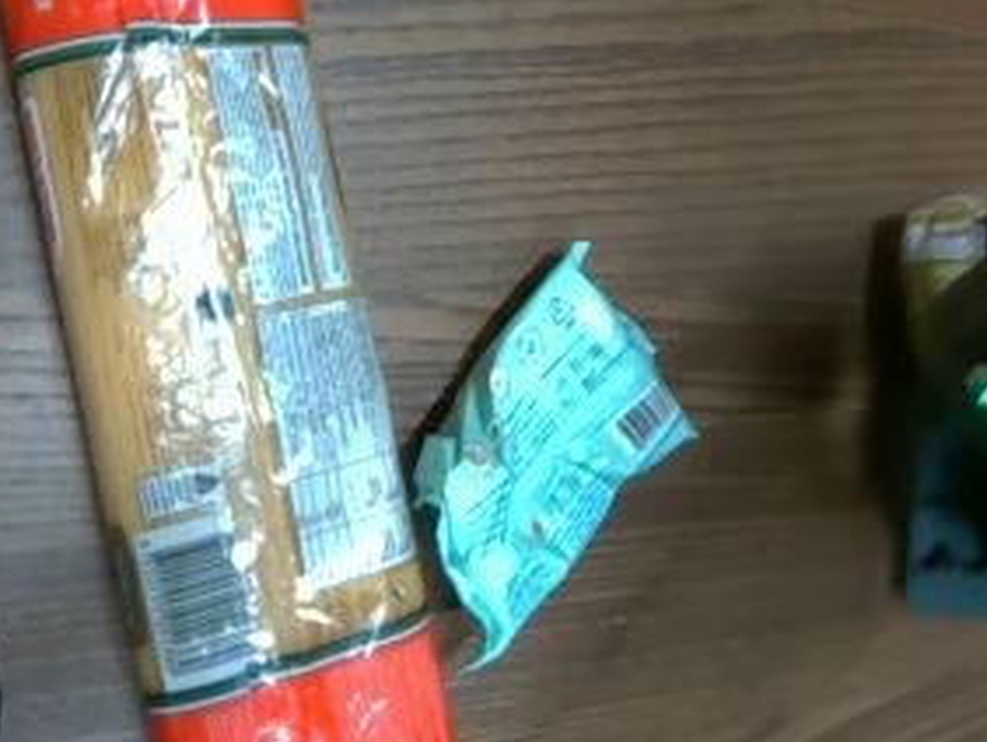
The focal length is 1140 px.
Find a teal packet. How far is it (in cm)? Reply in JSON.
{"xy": [565, 418], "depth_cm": 37.5}
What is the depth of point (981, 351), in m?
0.245
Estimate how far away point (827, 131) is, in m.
0.480
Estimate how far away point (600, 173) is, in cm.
42.3
